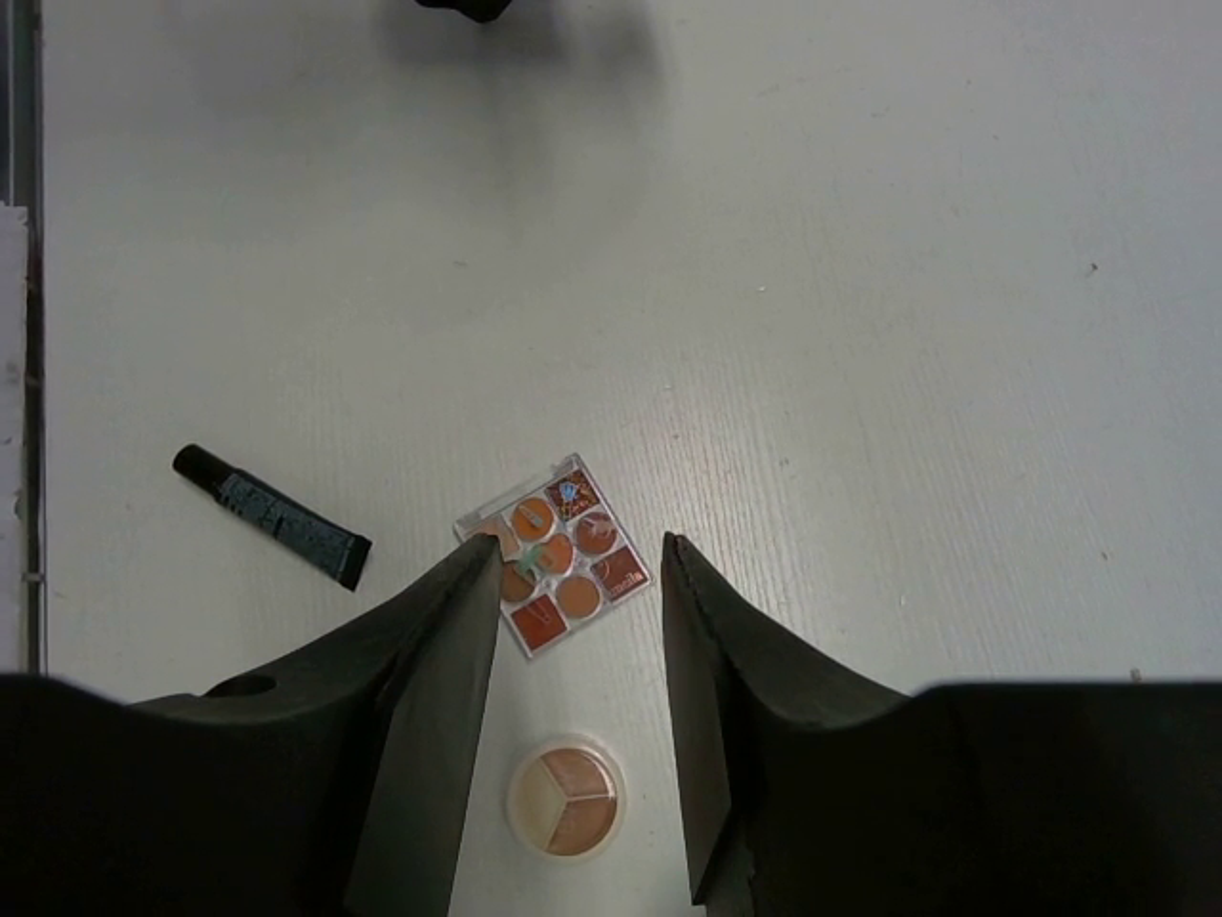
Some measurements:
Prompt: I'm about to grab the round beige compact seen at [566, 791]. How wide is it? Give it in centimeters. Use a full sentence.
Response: To grasp the round beige compact seen at [566, 791], the gripper must open about 4.7 centimeters.

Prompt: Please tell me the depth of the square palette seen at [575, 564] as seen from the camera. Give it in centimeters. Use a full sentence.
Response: Relative to the camera, the square palette seen at [575, 564] sits at a depth of 34.1 centimeters.

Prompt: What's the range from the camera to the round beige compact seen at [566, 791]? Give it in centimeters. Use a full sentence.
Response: The round beige compact seen at [566, 791] sits 30.6 centimeters from the camera.

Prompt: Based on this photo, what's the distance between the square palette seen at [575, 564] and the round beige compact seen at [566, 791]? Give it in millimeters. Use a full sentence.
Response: The straight-line distance between the square palette seen at [575, 564] and the round beige compact seen at [566, 791] is 96 millimeters.

